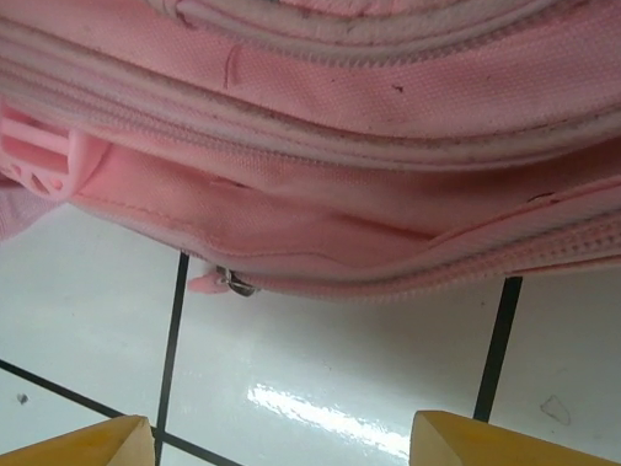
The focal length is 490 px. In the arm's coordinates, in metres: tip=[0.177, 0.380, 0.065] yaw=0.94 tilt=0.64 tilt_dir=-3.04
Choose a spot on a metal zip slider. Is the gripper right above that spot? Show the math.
Metal zip slider: at (241, 288)
Spot straight below the gripper: (360, 376)
Offset right in the picture: about -0.037 m
Offset up in the picture: about 0.025 m
Picture right, in the arm's axes = (cos(yaw), sin(yaw)) = (cos(0.94), sin(0.94)) = (0.590, 0.808)
Picture up, in the arm's axes = (-sin(yaw), cos(yaw)) = (-0.808, 0.590)
Move = offset right * picture right + offset up * picture up = -0.037 * (0.590, 0.808) + 0.025 * (-0.808, 0.590) = (-0.042, -0.015) m
Target = tip + move = (0.177, 0.380) + (-0.042, -0.015) = (0.135, 0.365) m
Distance to move = sqrt((-0.042)^2 + (-0.015)^2) = 0.045 m
Lined up (within 0.02 m)? 0.045 >= 0.02, so no
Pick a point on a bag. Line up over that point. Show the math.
Bag: at (121, 70)
Spot straight below the gripper: (360, 376)
Offset right in the picture: about -0.041 m
Offset up in the picture: about 0.079 m
Picture right, in the arm's axes = (cos(yaw), sin(yaw)) = (cos(0.94), sin(0.94)) = (0.590, 0.808)
Picture up, in the arm's axes = (-sin(yaw), cos(yaw)) = (-0.808, 0.590)
Move = offset right * picture right + offset up * picture up = -0.041 * (0.590, 0.808) + 0.079 * (-0.808, 0.590) = (-0.088, 0.013) m
Target = tip + move = (0.177, 0.380) + (-0.088, 0.013) = (0.089, 0.393) m
Distance to move = sqrt((-0.088)^2 + 0.013^2) = 0.089 m
Lined up already (within 0.02 m)? 0.089 >= 0.02, so no
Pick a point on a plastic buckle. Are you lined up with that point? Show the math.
Plastic buckle: at (53, 159)
Spot straight below the gripper: (360, 376)
Offset right in the picture: about -0.077 m
Offset up in the picture: about 0.065 m
Picture right, in the arm's axes = (cos(yaw), sin(yaw)) = (cos(0.94), sin(0.94)) = (0.590, 0.808)
Picture up, in the arm's axes = (-sin(yaw), cos(yaw)) = (-0.808, 0.590)
Move = offset right * picture right + offset up * picture up = -0.077 * (0.590, 0.808) + 0.065 * (-0.808, 0.590) = (-0.098, -0.024) m
Target = tip + move = (0.177, 0.380) + (-0.098, -0.024) = (0.079, 0.356) m
Distance to move = sqrt((-0.098)^2 + (-0.024)^2) = 0.101 m
Lined up (within 0.02 m)? 0.101 >= 0.02, so no
